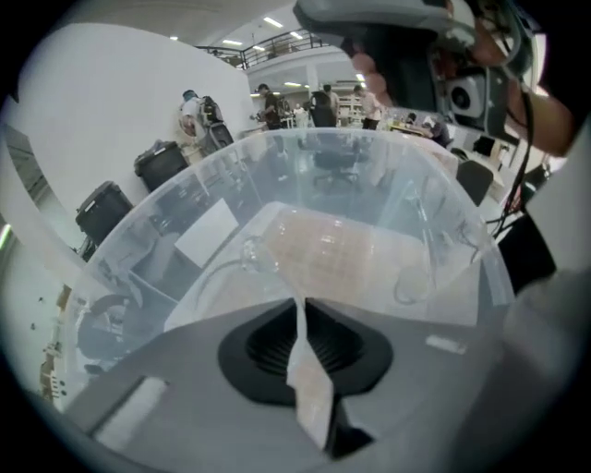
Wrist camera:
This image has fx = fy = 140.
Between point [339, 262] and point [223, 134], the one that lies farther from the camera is point [223, 134].
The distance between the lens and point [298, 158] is 15.2 inches.
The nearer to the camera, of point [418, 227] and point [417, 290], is point [417, 290].
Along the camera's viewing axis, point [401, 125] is 72.9 inches out.
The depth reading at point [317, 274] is 14.3 inches.
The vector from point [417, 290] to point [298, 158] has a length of 19.9 inches.
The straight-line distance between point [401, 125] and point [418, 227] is 115.1 inches.
